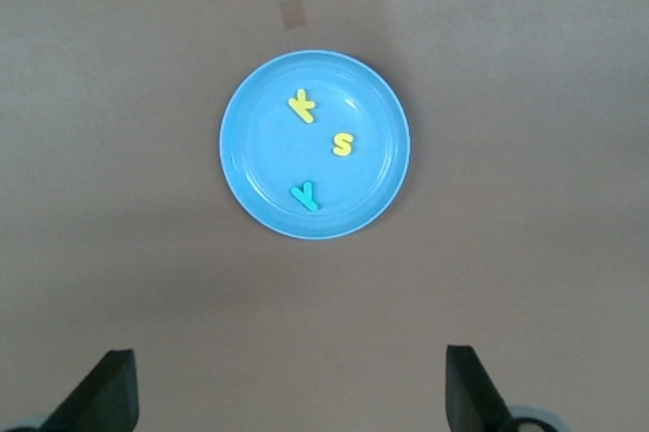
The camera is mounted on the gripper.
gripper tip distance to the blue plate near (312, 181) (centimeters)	40
